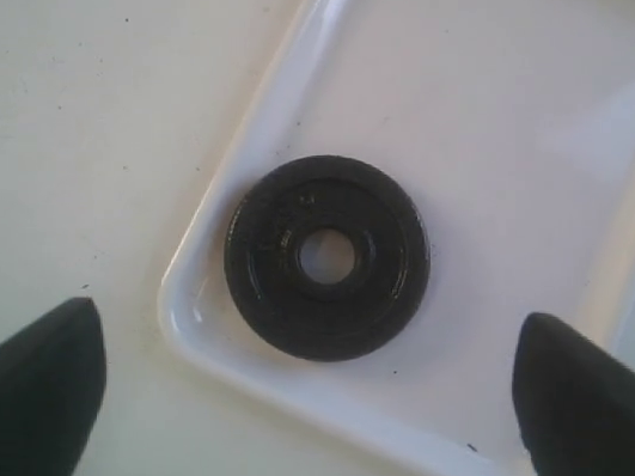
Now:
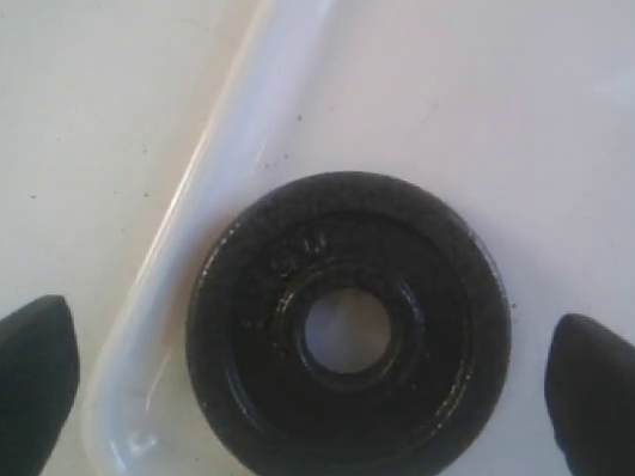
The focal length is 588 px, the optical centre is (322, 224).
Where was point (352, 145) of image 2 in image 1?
[333, 141]
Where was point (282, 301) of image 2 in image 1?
[286, 235]
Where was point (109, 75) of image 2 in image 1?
[177, 92]
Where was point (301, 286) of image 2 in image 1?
[299, 224]
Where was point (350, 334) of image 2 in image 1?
[329, 260]
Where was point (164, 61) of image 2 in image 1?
[213, 84]
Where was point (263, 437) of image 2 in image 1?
[272, 317]
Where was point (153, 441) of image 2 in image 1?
[200, 319]
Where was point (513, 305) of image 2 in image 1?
[433, 245]
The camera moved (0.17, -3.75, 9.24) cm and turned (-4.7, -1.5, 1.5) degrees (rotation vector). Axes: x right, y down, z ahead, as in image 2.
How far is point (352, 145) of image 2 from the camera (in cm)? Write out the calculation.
Same point in image 1: (333, 141)
Lens distortion: small
Without the rotation = (333, 141) rotated by (4.7, 1.5, -1.5) degrees = (346, 91)
Parallax in y = 91 - 145 = -54 px
Pixels from centre = 91 - 224 = -133 px
Depth = (focal length * move down - pixels from centre * move ahead) / parallax = (588 * (-3.75) - (-133) * 9.24) / (-54) = (-2205 - (-1228.92)) / (-54) = -976.08 / (-54) = 18.1 cm
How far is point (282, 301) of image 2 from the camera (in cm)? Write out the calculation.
Same point in image 1: (286, 235)
Lens distortion: small
Without the rotation = (286, 235) rotated by (4.7, 1.5, -1.5) degrees = (301, 187)
Parallax in y = 187 - 301 = -114 px
Pixels from centre = 187 - 224 = -37 px
Depth = (focal length * move down - pixels from centre * move ahead) / parallax = (588 * (-3.75) - (-37) * 9.24) / (-114) = (-2205 - (-341.88)) / (-114) = -1863.12 / (-114) = 16.3 cm
